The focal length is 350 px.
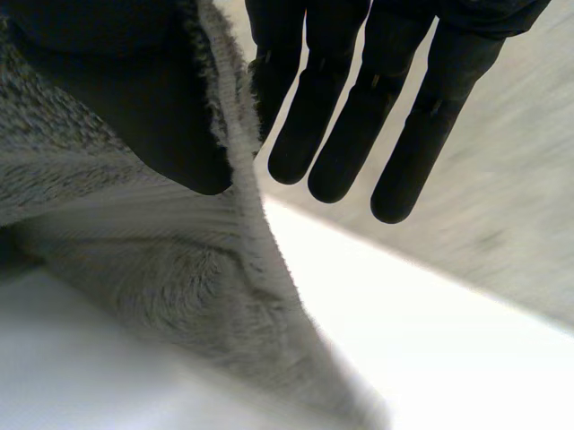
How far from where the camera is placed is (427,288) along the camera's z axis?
0.410m

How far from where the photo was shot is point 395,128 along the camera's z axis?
1.710 feet

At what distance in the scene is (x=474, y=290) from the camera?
46.8 cm

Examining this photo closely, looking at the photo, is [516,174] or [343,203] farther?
[343,203]

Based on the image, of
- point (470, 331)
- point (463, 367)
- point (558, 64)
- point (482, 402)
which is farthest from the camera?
point (558, 64)

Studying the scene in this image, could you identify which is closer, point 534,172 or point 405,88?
point 534,172

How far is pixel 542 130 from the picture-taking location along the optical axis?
1.416 feet

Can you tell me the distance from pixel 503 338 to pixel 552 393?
7.5cm

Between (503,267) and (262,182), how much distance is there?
39.9 cm

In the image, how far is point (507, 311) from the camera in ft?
1.389

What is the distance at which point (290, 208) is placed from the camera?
1.966 ft

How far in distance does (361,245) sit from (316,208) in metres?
0.122

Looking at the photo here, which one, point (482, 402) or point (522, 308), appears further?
point (522, 308)

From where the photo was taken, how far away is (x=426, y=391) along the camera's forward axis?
222 mm

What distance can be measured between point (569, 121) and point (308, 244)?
1.132 feet

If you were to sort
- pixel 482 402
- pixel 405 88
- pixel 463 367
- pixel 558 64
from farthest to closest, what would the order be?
pixel 405 88 → pixel 558 64 → pixel 463 367 → pixel 482 402

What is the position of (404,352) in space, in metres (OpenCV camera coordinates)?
(0.087, 0.102, 0.256)

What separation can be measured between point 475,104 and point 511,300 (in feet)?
0.867

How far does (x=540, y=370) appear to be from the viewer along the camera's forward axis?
292 millimetres

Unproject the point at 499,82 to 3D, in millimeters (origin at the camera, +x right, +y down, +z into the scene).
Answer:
(277, -167, 451)

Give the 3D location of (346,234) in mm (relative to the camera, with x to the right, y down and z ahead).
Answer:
(96, 34, 541)

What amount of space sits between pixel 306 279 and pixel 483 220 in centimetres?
29.1

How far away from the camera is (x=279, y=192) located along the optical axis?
63.1 centimetres
